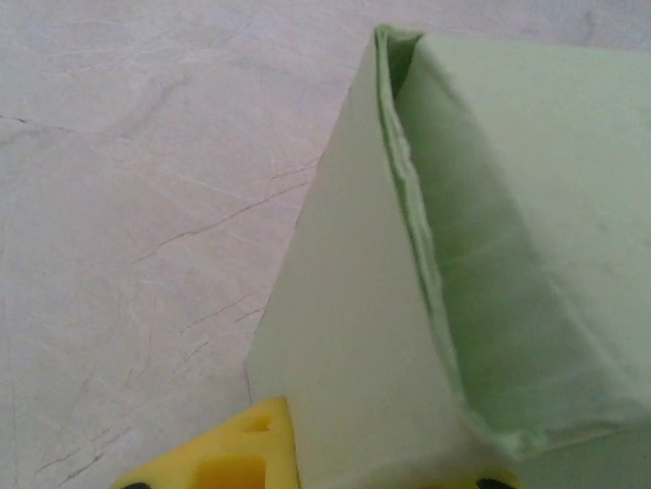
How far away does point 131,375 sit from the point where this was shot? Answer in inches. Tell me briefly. The distance between the lens and point 131,375 is 4.6 inches.
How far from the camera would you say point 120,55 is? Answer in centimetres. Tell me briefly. Point 120,55 has a depth from the camera of 17.9 centimetres.
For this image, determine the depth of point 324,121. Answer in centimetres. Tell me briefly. Seen from the camera, point 324,121 lies at a depth of 18.9 centimetres.
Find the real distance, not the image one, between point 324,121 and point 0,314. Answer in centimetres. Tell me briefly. The Euclidean distance from point 324,121 to point 0,314 measures 12.8 centimetres.
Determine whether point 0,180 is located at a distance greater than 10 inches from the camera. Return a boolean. False
